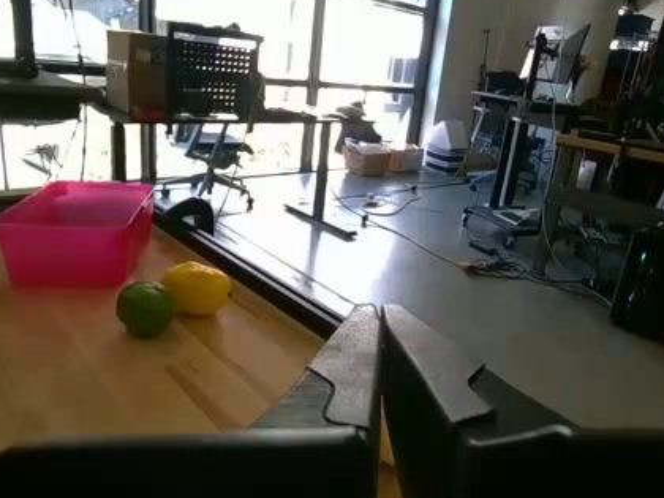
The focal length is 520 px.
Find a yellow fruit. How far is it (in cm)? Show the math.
Position in the image: (196, 283)
Edges: (185, 264), (214, 312)
Span in the image = √((214 − 185)² + (312 − 264)²) = 56 px
Physical span ≈ 5.3 cm
Depth = focal length × physical span / span in the image = 520 × 5.3 / 56 = 49.2 cm
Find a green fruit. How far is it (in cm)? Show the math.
Position in the image: (147, 309)
Edges: (117, 310), (174, 310)
Span in the image = 174 − 117 = 57 px
Physical span ≈ 4.7 cm
Depth = focal length × physical span / span in the image = 520 × 4.7 / 57 = 42.9 cm
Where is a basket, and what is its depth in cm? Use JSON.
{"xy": [73, 231], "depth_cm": 49.4}
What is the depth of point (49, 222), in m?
0.598
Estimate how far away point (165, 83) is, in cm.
235.6
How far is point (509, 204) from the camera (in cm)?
422.6
